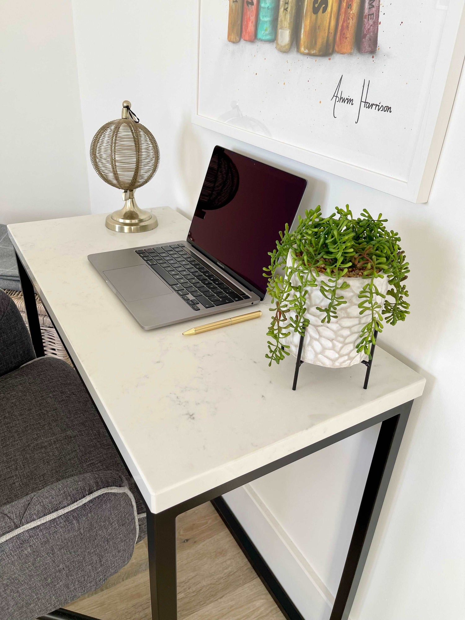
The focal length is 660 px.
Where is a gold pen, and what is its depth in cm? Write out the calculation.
Position in the image: (222, 323)
Opposite edges: (182, 334), (261, 312)
Size in pixels = sqrt((261 - 182)^2 + (334 - 312)^2) = 82 px
True size ≈ 12.9 cm
Depth = focal length * true size / size in pixels = 660 * 12.9 / 82 = 103.8 cm
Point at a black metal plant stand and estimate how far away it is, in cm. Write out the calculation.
Position in the image: (363, 362)
Opposite edges: (295, 363), (372, 360)
Size in pixels = sqrt((372 - 295)^2 + (363 - 360)^2) = 77 px
True size ≈ 10.6 cm
Depth = focal length * true size / size in pixels = 660 * 10.6 / 77 = 90.9 cm
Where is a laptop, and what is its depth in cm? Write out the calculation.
Position in the image: (208, 246)
Opposite edges: (132, 313), (295, 176)
Size in pixels = sqrt((295 - 132)^2 + (313 - 176)^2) = 213 px
True size ≈ 37.7 cm
Depth = focal length * true size / size in pixels = 660 * 37.7 / 213 = 116.8 cm
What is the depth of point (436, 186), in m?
0.906
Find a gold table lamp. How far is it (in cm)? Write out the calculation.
Position in the image: (126, 166)
Opposite edges: (122, 102), (132, 231)
Size in pixels = sqrt((132 - 122)^2 + (231 - 102)^2) = 129 px
True size ≈ 26.5 cm
Depth = focal length * true size / size in pixels = 660 * 26.5 / 129 = 135.6 cm
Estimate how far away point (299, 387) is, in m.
0.922
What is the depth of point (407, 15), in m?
0.869
